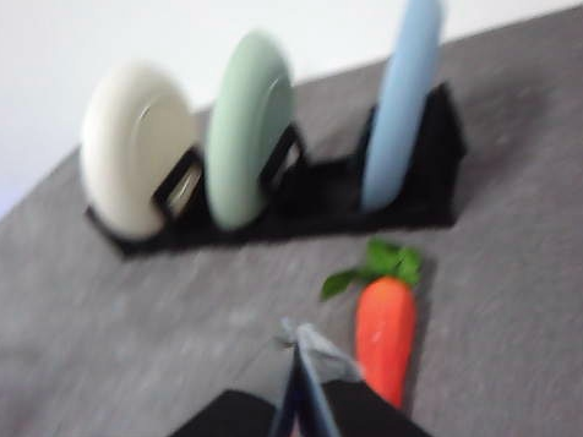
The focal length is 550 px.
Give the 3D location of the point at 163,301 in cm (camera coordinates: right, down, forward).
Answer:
(-13.0, 8.5, 56.2)

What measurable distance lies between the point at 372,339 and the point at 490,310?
0.088 metres

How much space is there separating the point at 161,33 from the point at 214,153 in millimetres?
495

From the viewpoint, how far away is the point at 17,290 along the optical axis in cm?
71.6

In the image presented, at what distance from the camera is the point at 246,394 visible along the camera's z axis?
9.5 cm

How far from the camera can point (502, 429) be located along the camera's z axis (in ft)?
1.052

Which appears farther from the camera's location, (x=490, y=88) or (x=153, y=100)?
(x=490, y=88)

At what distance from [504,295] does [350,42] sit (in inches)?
20.19

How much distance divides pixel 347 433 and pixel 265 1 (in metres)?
0.794

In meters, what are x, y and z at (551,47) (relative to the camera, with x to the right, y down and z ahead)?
(0.294, -0.194, 0.628)

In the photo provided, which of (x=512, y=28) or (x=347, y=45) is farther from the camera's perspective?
(x=347, y=45)

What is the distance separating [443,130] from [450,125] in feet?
0.074

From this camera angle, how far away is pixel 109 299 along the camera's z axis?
60.7 cm

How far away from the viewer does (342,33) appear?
79.3 cm

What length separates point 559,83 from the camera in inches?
22.26

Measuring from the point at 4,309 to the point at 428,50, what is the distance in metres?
0.591

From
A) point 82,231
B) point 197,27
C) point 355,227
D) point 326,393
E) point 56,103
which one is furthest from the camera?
point 56,103

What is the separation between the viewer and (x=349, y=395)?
95mm

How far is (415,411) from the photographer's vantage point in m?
0.353

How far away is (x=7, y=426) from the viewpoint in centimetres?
50.9

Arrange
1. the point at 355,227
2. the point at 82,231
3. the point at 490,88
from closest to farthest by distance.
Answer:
the point at 355,227
the point at 490,88
the point at 82,231

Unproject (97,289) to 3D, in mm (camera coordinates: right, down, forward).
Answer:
(-222, 82, 634)

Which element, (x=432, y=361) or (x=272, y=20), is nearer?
(x=432, y=361)
